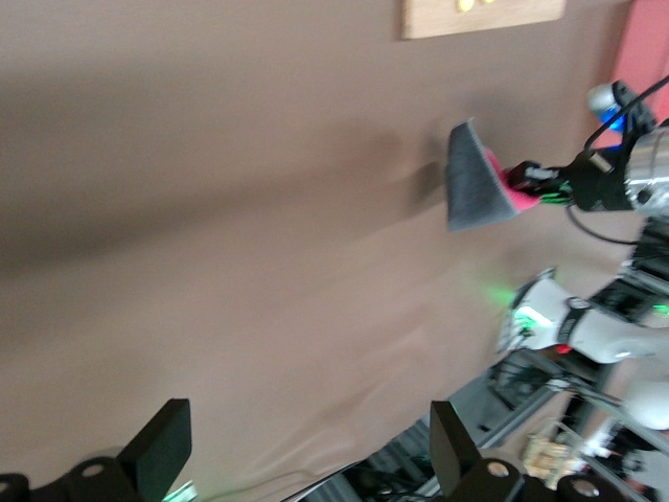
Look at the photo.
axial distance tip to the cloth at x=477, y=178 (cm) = 38.3
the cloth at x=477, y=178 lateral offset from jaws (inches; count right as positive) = 7.6
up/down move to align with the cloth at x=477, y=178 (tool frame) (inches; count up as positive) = 5.2
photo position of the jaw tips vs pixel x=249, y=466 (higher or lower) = higher
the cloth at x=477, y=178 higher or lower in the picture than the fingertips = higher
